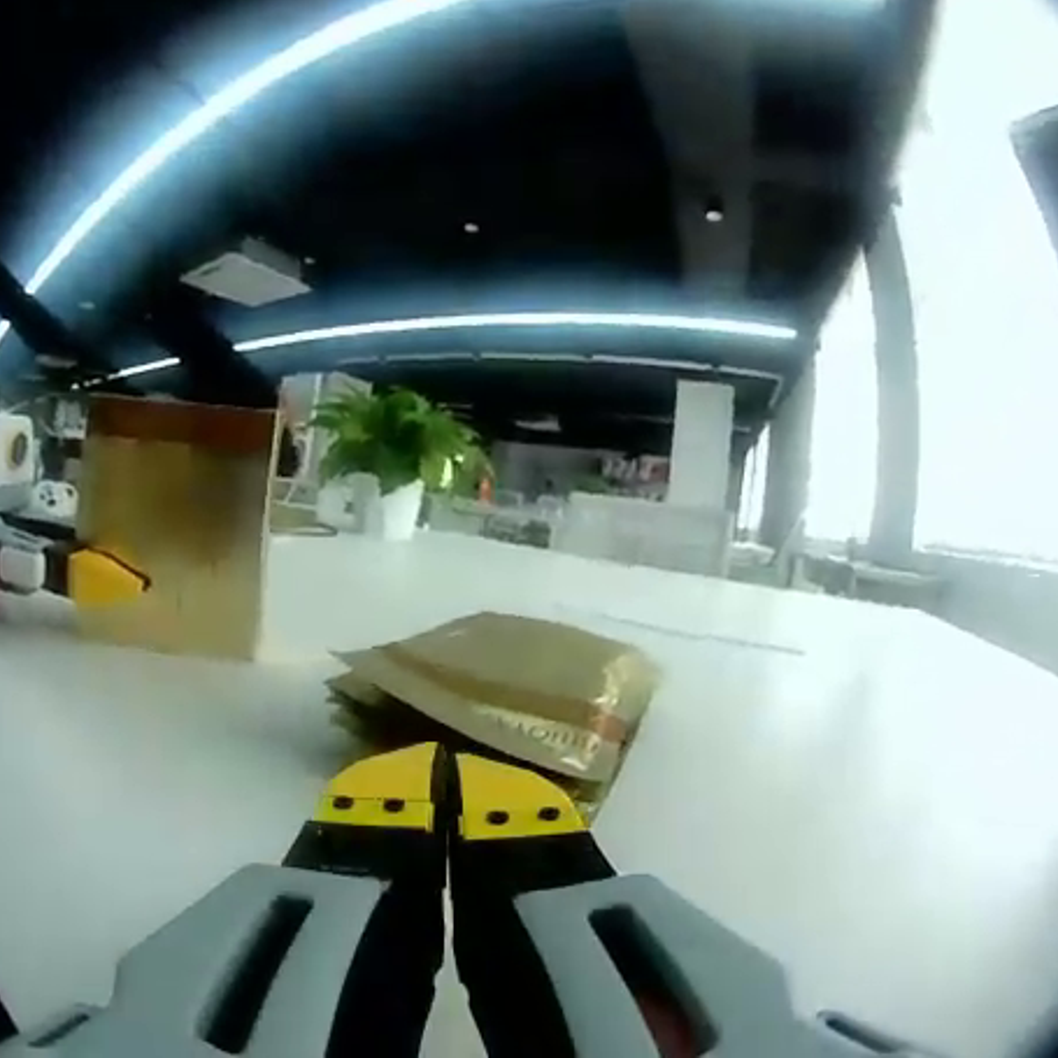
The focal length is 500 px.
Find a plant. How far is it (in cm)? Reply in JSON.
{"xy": [389, 435], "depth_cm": 93.8}
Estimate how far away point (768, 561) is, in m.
2.517
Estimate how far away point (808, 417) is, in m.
3.627
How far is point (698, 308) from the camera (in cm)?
368.9
